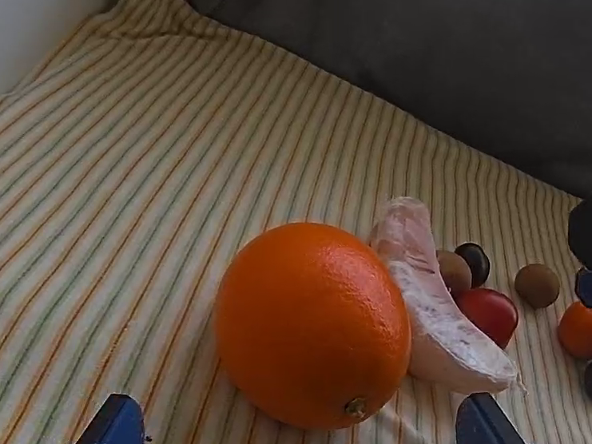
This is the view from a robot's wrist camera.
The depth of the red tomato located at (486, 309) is 0.217 m.
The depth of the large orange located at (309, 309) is 0.137 m.
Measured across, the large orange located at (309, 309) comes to 0.059 m.
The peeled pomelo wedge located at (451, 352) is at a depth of 0.187 m.
